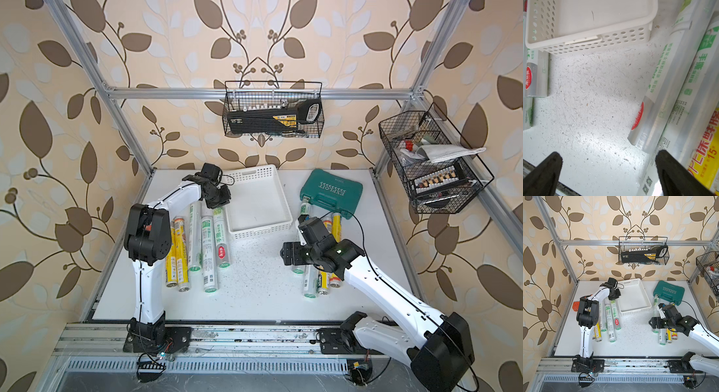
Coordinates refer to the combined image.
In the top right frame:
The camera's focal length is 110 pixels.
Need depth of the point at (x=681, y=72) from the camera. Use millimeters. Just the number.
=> 189
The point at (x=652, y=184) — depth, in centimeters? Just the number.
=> 18.0
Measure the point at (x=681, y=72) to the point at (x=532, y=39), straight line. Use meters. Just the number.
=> 0.298
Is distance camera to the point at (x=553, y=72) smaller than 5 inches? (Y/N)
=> N
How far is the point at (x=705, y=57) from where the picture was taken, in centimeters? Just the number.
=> 18.2
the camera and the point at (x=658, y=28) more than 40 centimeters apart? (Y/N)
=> N
